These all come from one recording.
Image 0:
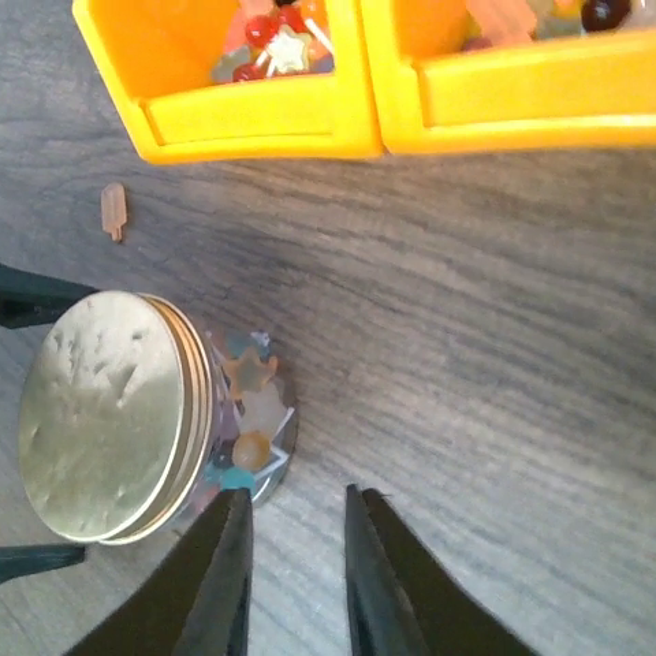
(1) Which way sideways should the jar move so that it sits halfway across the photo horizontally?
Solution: Right.
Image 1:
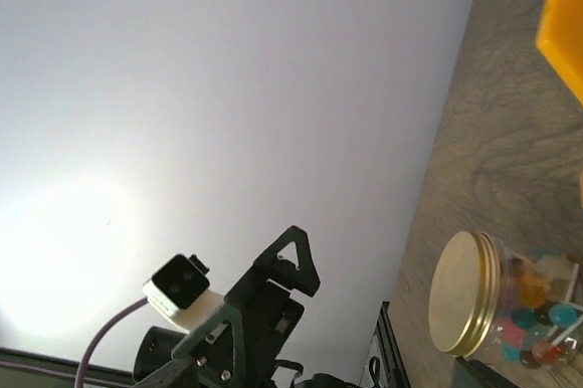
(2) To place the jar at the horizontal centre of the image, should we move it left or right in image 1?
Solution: Left.
